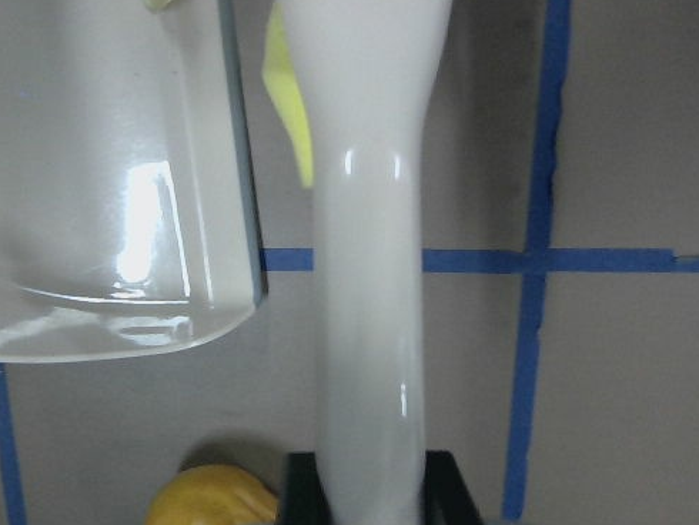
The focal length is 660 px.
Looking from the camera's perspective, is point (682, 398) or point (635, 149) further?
point (682, 398)

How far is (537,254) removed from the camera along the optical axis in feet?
0.89

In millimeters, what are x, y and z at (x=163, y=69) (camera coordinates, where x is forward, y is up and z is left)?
(251, 75, 72)

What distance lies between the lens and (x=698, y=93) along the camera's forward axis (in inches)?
9.92

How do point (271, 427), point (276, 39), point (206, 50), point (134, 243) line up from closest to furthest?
point (276, 39) < point (206, 50) < point (134, 243) < point (271, 427)

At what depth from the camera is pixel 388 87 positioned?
0.14 m

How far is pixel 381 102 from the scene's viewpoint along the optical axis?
13.8cm

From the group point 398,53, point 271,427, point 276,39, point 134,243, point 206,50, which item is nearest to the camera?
point 398,53

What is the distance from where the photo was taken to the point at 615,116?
25.5cm

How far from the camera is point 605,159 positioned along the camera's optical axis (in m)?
0.26

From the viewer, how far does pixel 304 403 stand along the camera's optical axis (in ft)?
0.97

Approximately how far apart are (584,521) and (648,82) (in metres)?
0.20

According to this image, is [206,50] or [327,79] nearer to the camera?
[327,79]

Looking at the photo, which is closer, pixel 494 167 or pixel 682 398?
pixel 494 167

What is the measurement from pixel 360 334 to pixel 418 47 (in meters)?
0.06

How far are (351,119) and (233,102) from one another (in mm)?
130

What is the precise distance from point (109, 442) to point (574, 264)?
0.22 metres

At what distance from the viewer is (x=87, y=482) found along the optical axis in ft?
1.02

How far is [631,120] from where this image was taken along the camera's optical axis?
25.5cm

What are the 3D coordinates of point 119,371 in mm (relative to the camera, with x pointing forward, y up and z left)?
(295, -49, 104)

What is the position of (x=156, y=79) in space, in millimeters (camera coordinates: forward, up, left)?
(252, 71, 75)

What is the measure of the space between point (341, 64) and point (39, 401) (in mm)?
242

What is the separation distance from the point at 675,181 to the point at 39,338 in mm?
258
